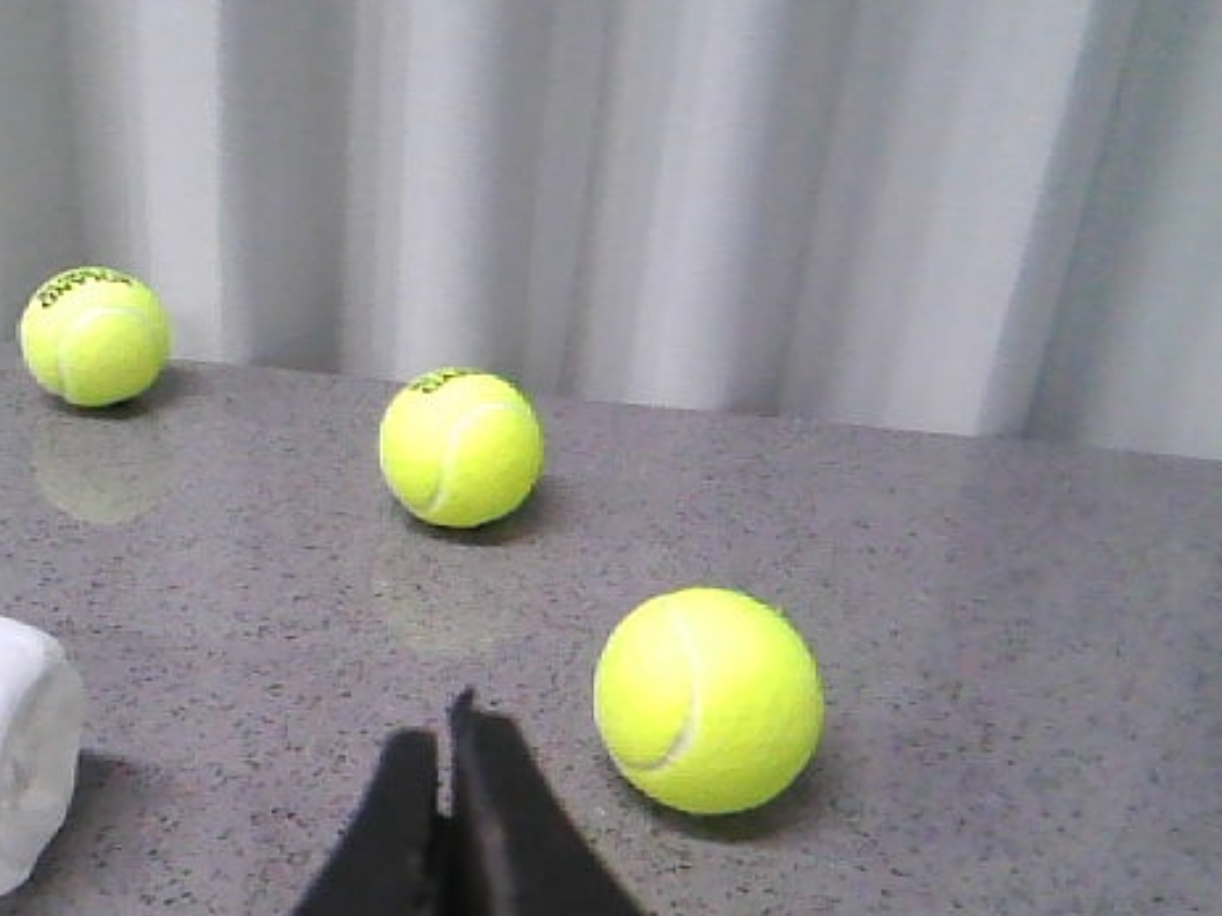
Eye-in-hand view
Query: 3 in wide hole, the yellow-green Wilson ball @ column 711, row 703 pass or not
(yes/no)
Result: yes
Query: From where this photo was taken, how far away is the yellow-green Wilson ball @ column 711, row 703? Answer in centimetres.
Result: 36.5 cm or so.
